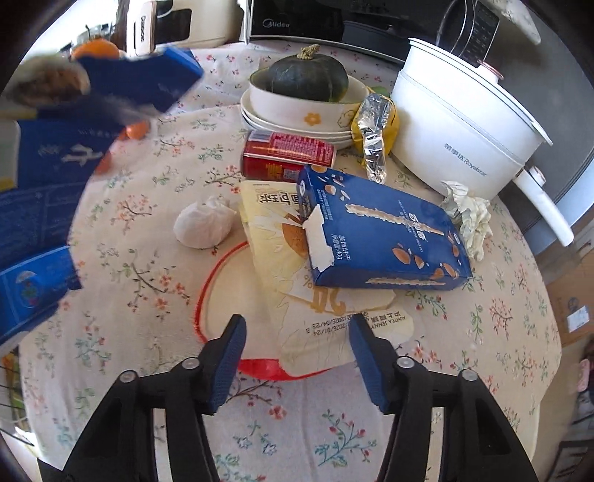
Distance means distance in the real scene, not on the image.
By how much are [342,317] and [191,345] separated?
0.106 metres

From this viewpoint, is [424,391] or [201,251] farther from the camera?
[201,251]

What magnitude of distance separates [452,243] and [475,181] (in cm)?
10.0

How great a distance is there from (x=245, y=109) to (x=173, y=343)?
25.3 centimetres

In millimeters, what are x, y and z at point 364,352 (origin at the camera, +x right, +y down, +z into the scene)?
(28, 39, 89)

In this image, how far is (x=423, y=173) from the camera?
240 mm

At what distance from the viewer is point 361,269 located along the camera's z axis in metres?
0.125

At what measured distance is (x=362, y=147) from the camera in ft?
0.703

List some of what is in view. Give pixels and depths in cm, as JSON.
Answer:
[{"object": "red can", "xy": [290, 154], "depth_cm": 18.6}, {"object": "white wad", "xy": [204, 226], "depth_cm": 16.1}, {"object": "torn blue biscuit box", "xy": [382, 241], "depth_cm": 14.2}, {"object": "cream food packet", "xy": [297, 297], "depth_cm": 12.7}, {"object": "yellow foil bag", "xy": [375, 126], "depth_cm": 20.2}, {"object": "white electric pot", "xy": [464, 122], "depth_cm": 15.8}]

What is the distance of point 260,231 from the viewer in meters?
0.144

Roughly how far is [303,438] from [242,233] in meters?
0.169

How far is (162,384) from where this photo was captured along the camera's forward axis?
0.064 meters

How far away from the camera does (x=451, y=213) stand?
0.705ft

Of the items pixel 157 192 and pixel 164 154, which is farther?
pixel 164 154

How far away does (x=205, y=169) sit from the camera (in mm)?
223

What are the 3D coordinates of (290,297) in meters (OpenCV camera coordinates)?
(-0.004, 0.020, 0.125)

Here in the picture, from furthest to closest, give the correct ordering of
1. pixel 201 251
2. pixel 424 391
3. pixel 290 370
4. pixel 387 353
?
pixel 201 251 > pixel 290 370 > pixel 387 353 > pixel 424 391

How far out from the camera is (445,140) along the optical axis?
7.43 inches
